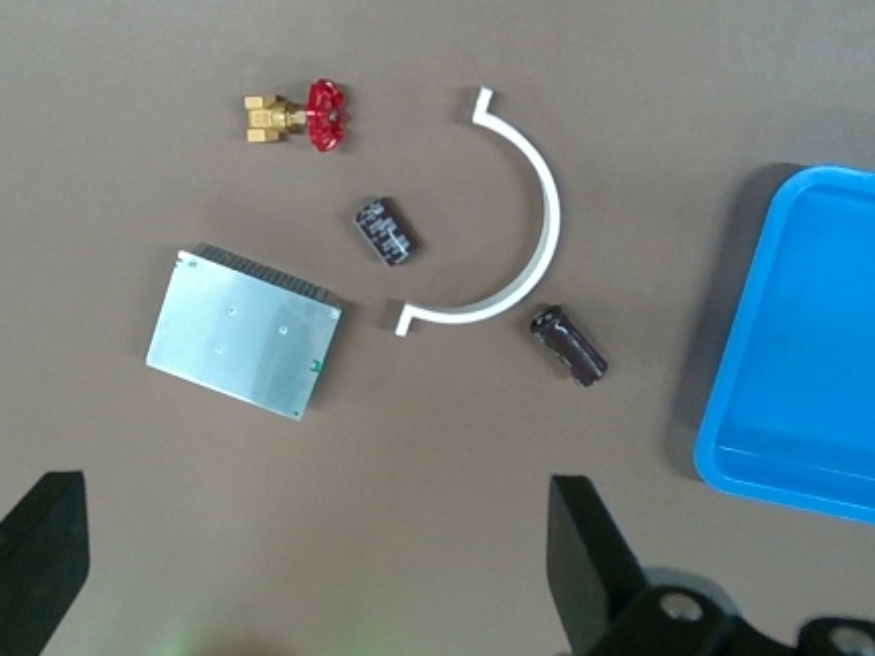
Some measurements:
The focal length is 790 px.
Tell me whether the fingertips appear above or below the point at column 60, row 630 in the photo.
Above
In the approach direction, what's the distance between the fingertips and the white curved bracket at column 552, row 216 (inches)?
~16.5 in
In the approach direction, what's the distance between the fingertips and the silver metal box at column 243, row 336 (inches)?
~16.9 in
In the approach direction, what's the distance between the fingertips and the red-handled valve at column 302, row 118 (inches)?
~16.7 in
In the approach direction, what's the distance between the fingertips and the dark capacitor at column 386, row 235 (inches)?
~16.7 in
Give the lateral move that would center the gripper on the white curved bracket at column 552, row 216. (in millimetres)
Right 147 mm
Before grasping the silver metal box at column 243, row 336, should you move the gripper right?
No
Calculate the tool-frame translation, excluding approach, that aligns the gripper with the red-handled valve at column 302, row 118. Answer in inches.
Left 1.5 in, up 4.0 in
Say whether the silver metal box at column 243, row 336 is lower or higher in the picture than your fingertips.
Higher
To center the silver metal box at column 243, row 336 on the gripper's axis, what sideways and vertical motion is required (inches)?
Left 3.3 in, down 2.5 in
